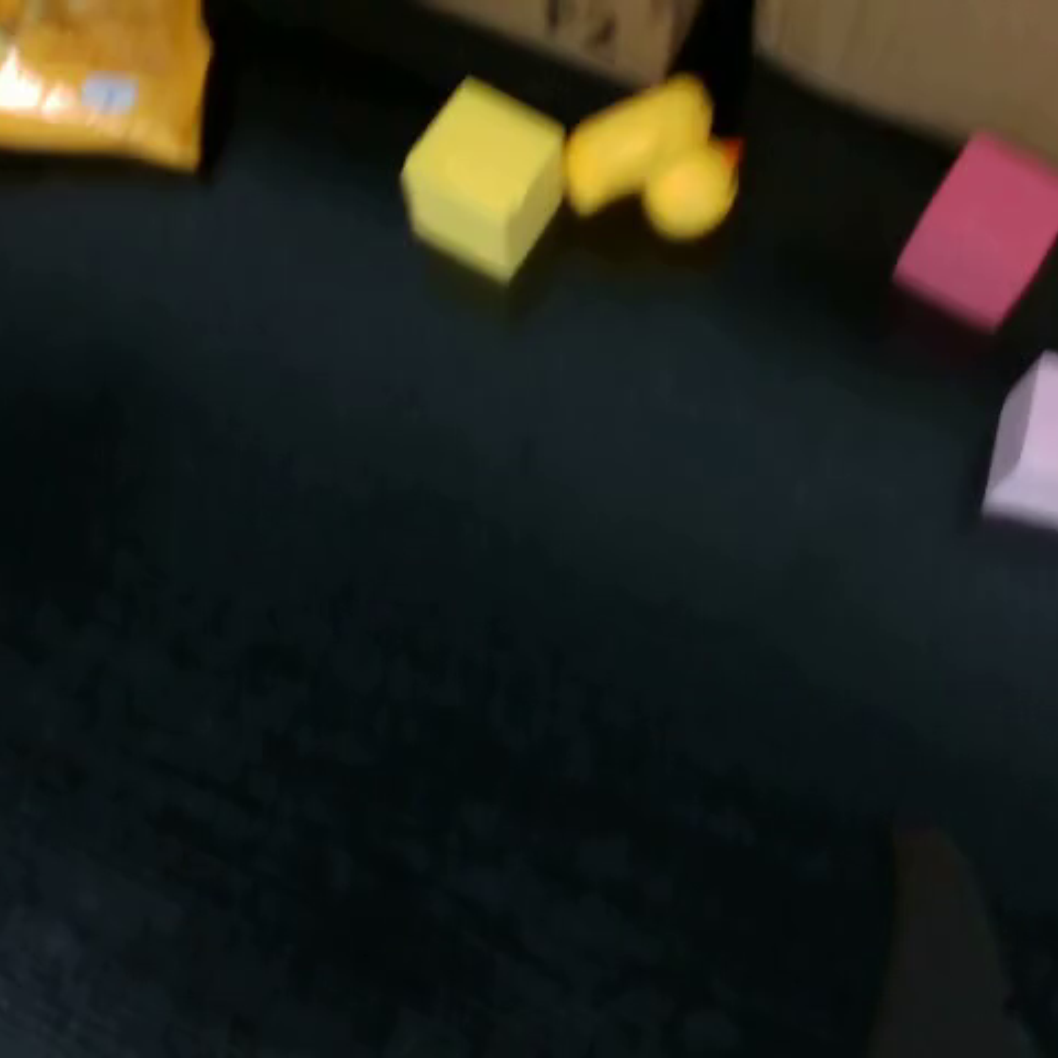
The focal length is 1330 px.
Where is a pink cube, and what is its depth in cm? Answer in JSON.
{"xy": [975, 252], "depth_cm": 42.9}
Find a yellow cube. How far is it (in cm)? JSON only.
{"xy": [481, 177], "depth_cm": 42.2}
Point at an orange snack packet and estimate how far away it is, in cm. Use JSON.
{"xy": [45, 76], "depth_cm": 42.5}
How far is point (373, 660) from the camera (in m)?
0.40
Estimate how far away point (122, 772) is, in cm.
38.3
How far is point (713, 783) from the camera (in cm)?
39.6
